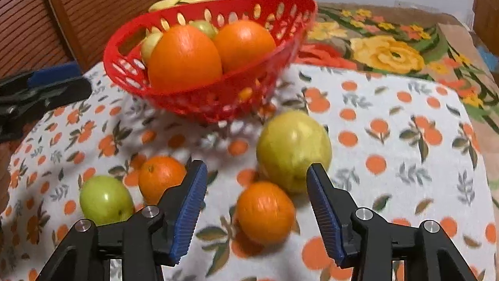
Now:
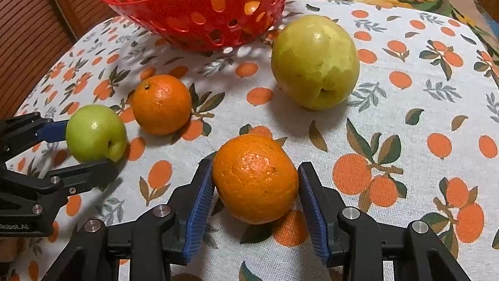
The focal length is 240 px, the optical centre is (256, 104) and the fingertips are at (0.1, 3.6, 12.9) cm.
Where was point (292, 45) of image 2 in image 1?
[270, 140]
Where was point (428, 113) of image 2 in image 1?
[395, 199]
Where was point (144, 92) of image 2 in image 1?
[148, 174]
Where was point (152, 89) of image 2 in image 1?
[155, 173]
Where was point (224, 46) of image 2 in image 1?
[219, 121]
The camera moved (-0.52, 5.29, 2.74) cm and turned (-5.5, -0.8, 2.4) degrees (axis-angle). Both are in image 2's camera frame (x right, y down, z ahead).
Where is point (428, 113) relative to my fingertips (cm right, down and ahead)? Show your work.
In image 1: (395, 199)
Lens distortion: too large to triangulate
Depth by eye ≈ 14.7 cm
Right of the camera ≈ 13.0 cm
Down from the camera ≈ 0.7 cm
Offset = (right, down, depth) − fingertips = (13.0, 0.7, 14.7) − (0.1, 3.6, 12.9) = (12.9, -2.9, 1.8) cm
Between the fingers? no
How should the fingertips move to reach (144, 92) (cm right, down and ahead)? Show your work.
In image 1: (148, 174)
Lens distortion: too large to triangulate
Depth by eye ≈ 15.9 cm
Right of the camera ≈ -8.0 cm
Down from the camera ≈ -0.9 cm
Offset = (right, down, depth) − fingertips = (-8.0, -0.9, 15.9) − (0.1, 3.6, 12.9) = (-8.1, -4.5, 3.0) cm
Between the fingers? no
